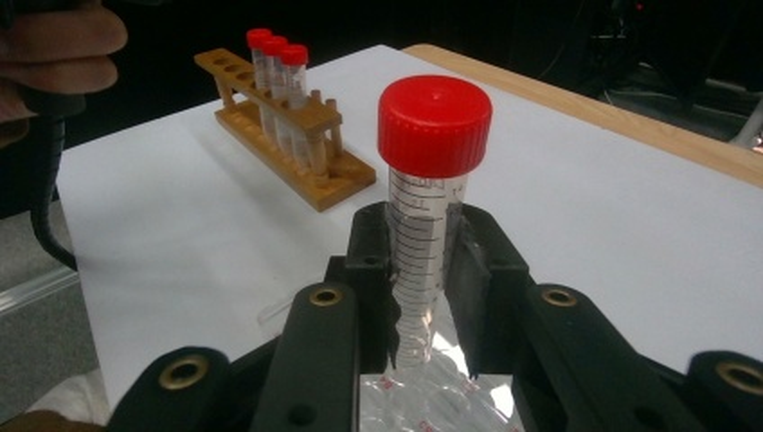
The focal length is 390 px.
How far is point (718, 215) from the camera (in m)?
0.32
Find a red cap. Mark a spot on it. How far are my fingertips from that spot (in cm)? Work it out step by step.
Where the fingertips would meet: at (411, 238), depth ≈ 11.2 cm
Red cap: at (436, 108), depth ≈ 5.6 cm
Ahead = object depth - fingertip depth = 5.6 - 11.2 = -5.6 cm
Right of the fingertips ≈ -0.1 cm
Down from the fingertips ≈ -2.2 cm
Distance = √(ahead² + right² + down²) = √((-5.6)² + (-0.1)² + (-2.2)²) = 6.0 cm
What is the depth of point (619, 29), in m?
1.65
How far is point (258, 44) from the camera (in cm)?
33.2
